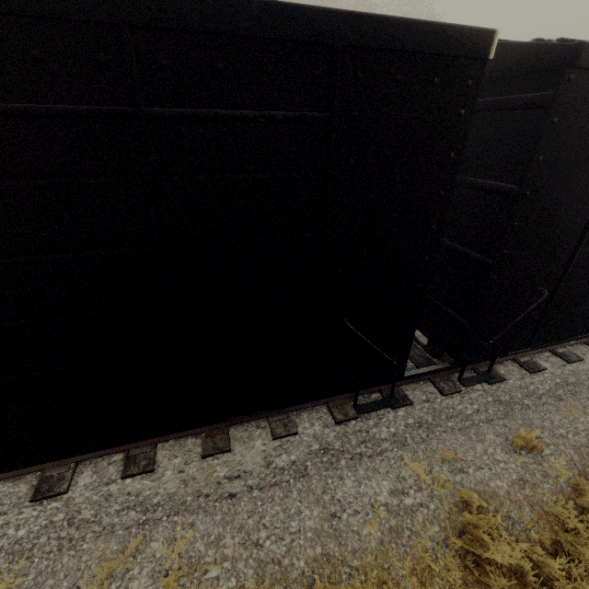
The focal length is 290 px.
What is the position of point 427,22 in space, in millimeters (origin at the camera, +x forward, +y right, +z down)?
(2088, 943, -1928)

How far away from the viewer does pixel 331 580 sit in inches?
131

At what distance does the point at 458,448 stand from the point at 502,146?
13.9 feet

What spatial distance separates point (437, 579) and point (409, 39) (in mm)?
5426

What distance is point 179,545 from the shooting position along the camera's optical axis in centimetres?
346

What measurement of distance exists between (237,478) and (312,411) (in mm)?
1503

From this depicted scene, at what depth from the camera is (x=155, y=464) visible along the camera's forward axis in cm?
413

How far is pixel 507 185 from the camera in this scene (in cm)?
328

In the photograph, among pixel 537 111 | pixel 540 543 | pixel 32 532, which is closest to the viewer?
pixel 537 111

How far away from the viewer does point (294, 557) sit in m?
3.40

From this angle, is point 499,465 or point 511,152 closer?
point 511,152

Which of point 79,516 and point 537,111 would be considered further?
point 79,516

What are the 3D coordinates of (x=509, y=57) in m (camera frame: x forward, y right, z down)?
(3.06, 2.23, -2.46)

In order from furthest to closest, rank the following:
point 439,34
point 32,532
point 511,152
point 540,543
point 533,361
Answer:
point 533,361 → point 540,543 → point 32,532 → point 511,152 → point 439,34

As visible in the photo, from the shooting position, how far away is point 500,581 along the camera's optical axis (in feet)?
11.1

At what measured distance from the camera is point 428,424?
4.82 m

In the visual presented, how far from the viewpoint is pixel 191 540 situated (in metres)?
3.50

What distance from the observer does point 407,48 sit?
2.13 meters

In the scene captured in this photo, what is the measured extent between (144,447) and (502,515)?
5.02 meters

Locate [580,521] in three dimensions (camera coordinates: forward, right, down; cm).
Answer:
(404, 392, 311)

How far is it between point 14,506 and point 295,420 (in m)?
3.73

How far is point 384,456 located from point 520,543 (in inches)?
66.9

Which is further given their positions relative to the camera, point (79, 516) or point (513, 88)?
point (79, 516)
